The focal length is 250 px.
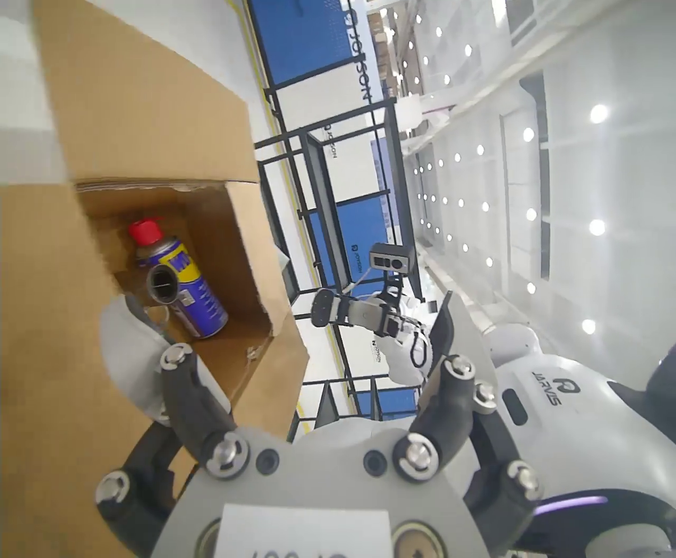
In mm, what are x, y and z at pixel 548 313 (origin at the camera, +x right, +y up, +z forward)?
(4190, -548, 4515)

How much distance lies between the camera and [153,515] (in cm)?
6.1

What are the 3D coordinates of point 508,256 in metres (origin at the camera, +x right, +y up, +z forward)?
(3.817, 0.568, 5.094)

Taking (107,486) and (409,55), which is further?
(409,55)

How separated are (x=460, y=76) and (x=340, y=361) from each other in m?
5.470

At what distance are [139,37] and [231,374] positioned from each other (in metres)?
0.341

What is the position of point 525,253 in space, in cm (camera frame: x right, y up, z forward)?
(388.5, 57.0, 472.0)

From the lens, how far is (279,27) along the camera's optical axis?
8.152 ft

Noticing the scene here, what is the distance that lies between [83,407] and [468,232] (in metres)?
6.952

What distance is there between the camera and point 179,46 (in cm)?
146.5

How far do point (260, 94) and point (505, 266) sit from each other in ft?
17.959

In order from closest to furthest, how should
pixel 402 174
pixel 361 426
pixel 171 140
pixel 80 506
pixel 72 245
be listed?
1. pixel 80 506
2. pixel 72 245
3. pixel 171 140
4. pixel 361 426
5. pixel 402 174

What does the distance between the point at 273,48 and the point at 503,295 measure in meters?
5.855

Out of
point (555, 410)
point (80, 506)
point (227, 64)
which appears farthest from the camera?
point (227, 64)

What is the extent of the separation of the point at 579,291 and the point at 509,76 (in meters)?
3.675

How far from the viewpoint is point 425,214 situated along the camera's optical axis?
6.408 metres

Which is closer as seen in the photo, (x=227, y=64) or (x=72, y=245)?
(x=72, y=245)

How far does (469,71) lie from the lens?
4.216 meters

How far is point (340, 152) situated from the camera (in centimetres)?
290.1

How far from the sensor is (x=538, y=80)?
3.718m

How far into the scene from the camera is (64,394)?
0.400 ft

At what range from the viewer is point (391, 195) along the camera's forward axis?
3006 millimetres

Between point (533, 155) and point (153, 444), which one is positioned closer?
point (153, 444)
